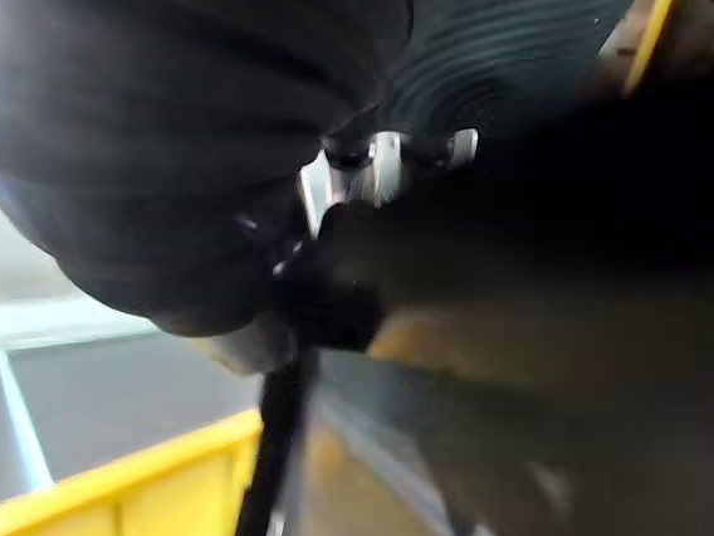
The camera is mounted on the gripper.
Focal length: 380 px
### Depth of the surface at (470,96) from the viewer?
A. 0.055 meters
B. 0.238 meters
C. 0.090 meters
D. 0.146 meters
C. 0.090 meters

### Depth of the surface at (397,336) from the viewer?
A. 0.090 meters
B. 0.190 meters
A. 0.090 meters

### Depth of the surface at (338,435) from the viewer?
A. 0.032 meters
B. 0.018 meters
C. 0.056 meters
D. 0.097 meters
D. 0.097 meters

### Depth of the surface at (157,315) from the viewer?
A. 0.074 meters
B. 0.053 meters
A. 0.074 meters

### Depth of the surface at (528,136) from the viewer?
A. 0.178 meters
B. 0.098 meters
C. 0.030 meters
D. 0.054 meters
B. 0.098 meters

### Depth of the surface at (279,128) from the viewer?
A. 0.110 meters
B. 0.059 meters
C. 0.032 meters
B. 0.059 meters

